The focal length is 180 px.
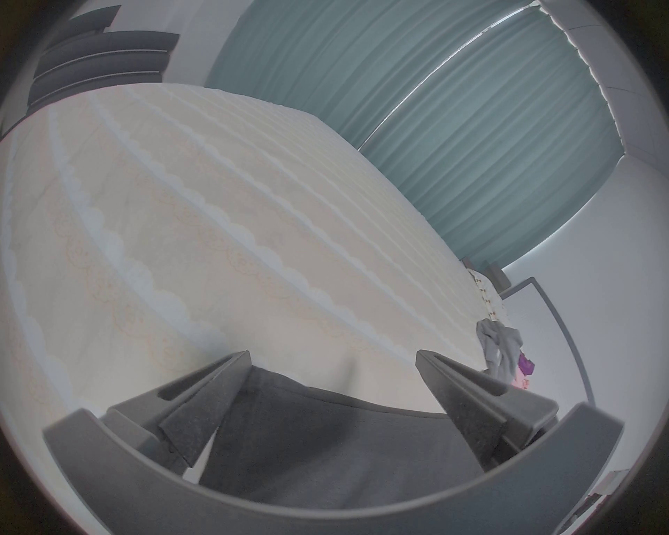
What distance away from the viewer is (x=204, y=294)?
0.10 metres

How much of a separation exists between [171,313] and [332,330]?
4.60 inches

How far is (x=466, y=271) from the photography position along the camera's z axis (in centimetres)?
108.9

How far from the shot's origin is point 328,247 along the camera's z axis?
0.21 meters

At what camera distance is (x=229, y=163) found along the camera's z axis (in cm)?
17.8

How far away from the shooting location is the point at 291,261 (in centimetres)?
16.1

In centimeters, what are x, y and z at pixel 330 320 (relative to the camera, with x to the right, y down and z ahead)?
(-0.3, 4.5, 15.1)

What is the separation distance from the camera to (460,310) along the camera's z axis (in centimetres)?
44.7

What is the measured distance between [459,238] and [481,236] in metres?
0.22

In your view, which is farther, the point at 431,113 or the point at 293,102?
the point at 293,102

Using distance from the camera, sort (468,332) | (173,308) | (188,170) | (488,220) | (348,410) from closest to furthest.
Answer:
(173,308), (348,410), (188,170), (468,332), (488,220)

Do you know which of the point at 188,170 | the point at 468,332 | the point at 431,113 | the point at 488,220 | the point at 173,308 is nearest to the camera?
the point at 173,308

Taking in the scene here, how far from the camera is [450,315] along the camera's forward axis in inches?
14.24

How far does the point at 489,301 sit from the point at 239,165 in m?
1.38

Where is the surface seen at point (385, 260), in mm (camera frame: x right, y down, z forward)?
(84, -11, 288)

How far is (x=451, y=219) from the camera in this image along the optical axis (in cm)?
131.6

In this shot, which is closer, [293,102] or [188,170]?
[188,170]

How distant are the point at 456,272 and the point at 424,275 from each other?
1.684ft

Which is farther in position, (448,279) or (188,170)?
(448,279)

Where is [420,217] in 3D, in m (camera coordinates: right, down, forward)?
(0.481, -0.281, 0.929)

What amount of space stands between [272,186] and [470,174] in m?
1.52

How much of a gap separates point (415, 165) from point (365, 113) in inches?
20.75

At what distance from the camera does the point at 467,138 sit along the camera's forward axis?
3.046ft
